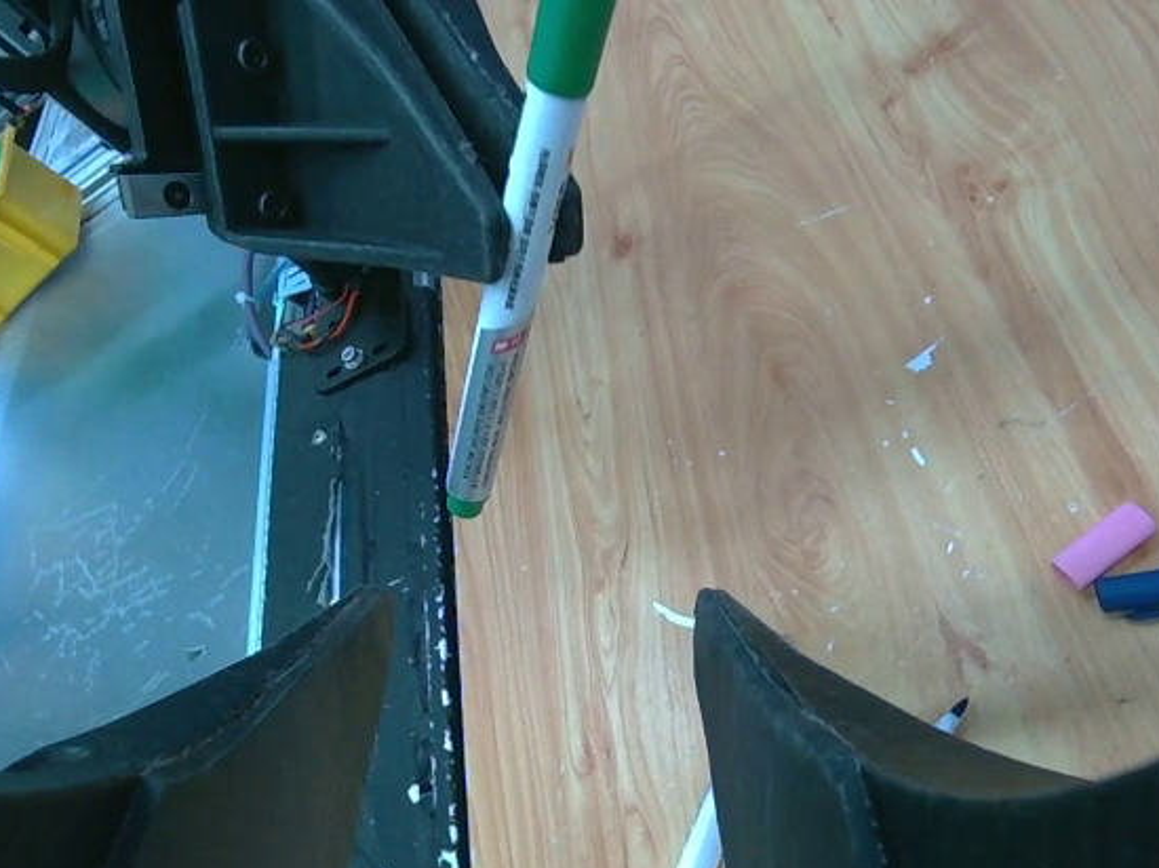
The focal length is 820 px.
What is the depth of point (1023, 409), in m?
0.294
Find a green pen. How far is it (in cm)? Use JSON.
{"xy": [570, 30], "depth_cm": 11.8}
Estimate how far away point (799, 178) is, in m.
0.389
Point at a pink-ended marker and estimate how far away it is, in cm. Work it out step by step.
Position in the image: (1126, 527)
Edges: (1065, 576), (1146, 512)
Span in pixels = √((1146 − 1065)² + (576 − 512)²) = 103 px
Real span ≈ 3.1 cm
Distance from the camera = focal length × real span ÷ span in pixels = 820 × 3.1 ÷ 103 = 24.7 cm
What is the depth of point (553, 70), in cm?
12.2
